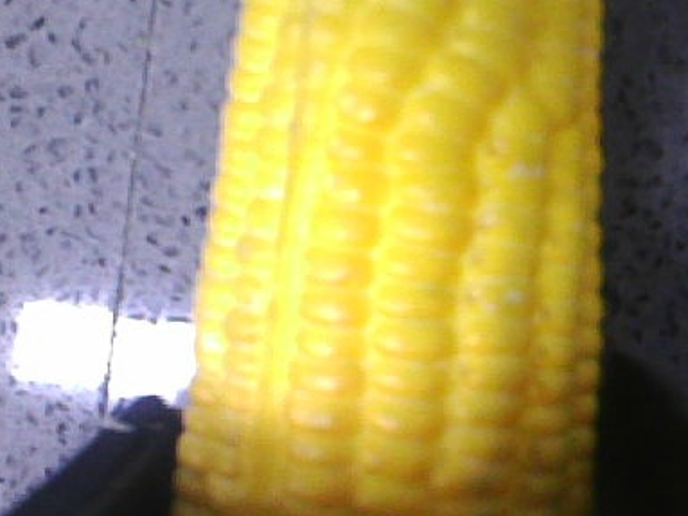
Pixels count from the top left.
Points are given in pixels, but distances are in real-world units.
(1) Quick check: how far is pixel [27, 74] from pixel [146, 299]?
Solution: about 4.0 cm
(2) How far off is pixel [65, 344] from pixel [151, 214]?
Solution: about 2.5 cm
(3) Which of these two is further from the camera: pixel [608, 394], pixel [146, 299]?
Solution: pixel [146, 299]
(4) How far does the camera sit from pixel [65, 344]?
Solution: about 14.3 cm
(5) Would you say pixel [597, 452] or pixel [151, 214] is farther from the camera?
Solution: pixel [151, 214]
